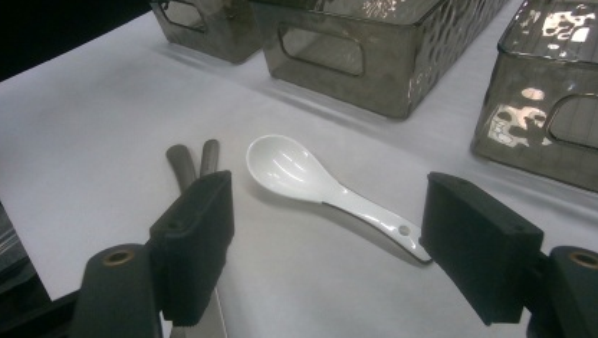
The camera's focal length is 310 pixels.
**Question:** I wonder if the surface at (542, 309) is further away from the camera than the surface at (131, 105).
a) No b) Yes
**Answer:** a

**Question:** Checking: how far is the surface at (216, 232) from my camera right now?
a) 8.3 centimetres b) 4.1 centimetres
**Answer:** a

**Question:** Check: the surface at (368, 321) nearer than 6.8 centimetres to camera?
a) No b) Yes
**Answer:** a

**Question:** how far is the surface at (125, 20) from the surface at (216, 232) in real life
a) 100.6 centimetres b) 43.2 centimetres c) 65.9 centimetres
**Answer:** c

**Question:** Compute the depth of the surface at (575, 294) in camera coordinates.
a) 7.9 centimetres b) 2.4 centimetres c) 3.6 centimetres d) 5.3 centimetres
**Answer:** d

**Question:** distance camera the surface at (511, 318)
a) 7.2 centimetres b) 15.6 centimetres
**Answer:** a

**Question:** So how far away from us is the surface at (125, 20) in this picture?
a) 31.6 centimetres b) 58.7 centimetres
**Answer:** b

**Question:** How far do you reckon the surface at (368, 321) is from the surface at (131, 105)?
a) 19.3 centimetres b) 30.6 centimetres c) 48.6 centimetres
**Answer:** b

